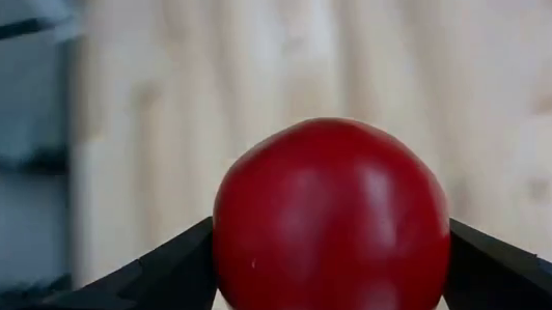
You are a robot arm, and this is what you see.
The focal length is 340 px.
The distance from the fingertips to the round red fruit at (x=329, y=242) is 4 cm.
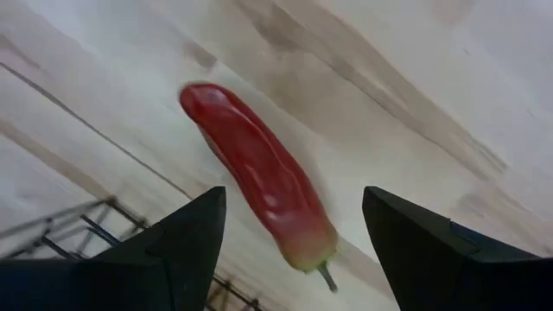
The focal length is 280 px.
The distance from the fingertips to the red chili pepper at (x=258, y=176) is 4 cm.
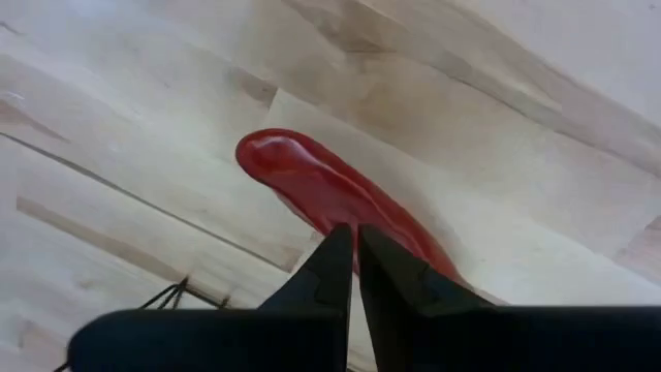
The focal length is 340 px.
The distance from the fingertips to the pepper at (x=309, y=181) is 4 cm.
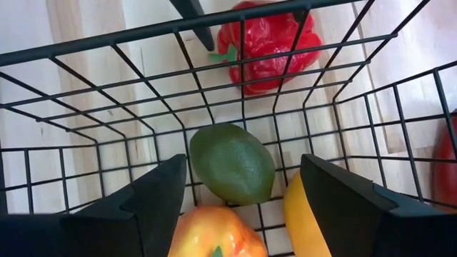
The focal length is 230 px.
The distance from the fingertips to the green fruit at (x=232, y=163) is 6 cm.
